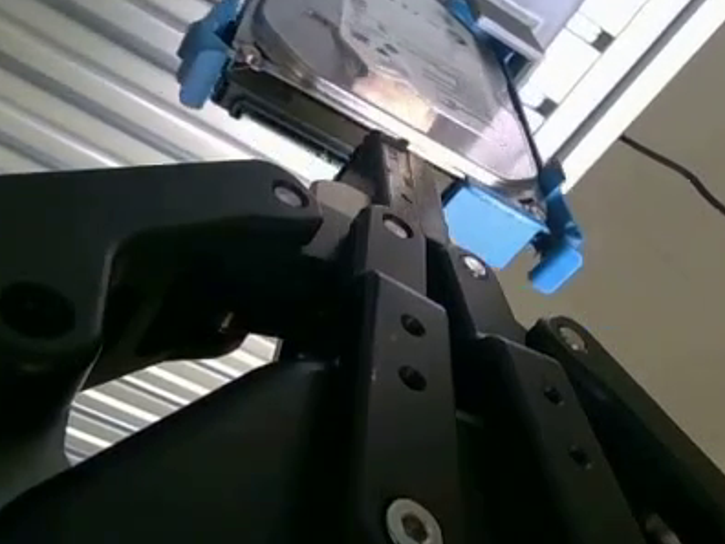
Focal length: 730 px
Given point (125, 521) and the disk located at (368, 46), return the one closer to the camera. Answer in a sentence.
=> Of the two, point (125, 521) and the disk located at (368, 46), the one nearest the camera is point (125, 521).
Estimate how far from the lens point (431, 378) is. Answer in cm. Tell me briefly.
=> Point (431, 378) sits 9 cm from the camera.
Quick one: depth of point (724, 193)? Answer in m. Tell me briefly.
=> Point (724, 193) appears at a camera distance of 1.29 m.
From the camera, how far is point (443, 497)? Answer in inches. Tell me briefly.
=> The distance between the lens and point (443, 497) is 3 in.
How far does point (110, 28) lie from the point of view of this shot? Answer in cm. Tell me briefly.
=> The depth of point (110, 28) is 32 cm.
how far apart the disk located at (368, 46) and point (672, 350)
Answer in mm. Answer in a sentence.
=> The real-world distance between the disk located at (368, 46) and point (672, 350) is approximately 1489 mm.
